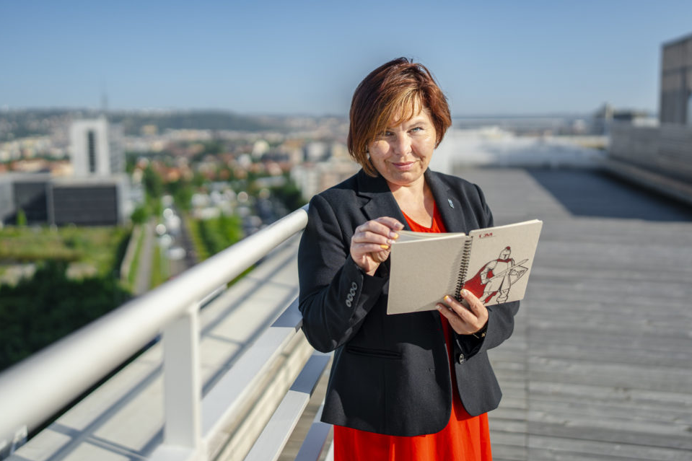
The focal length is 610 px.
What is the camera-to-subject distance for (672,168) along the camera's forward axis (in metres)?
8.24

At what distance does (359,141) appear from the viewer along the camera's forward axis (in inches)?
50.3

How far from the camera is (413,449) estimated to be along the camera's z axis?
1.26m

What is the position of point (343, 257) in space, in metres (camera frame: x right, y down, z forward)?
(-0.01, 0.06, 1.25)

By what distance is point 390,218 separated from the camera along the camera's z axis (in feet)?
3.50

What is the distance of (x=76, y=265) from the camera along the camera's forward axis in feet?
226

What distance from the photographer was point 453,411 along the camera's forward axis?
1283 mm

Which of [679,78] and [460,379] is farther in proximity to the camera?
[679,78]

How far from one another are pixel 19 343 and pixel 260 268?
44.0 m

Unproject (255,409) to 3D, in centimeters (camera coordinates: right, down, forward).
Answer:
(-47, 92, 316)

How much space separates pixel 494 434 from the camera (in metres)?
2.38

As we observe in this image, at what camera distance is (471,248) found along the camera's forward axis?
1082 mm

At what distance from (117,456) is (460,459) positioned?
1.60 m

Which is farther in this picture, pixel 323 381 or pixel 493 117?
pixel 493 117

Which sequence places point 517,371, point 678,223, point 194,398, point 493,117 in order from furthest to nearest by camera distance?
point 493,117 → point 678,223 → point 517,371 → point 194,398

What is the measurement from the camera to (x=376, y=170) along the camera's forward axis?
1.35 meters

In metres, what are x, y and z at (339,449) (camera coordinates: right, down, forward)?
(-0.01, 0.48, 1.35)

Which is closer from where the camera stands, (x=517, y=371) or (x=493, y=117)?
(x=517, y=371)

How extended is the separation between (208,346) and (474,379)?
6491 mm

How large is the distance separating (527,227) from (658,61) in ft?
48.3

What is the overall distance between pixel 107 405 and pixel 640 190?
305 inches

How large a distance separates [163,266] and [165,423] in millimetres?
71215

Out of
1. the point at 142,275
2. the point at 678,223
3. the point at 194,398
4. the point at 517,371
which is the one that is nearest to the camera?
the point at 194,398
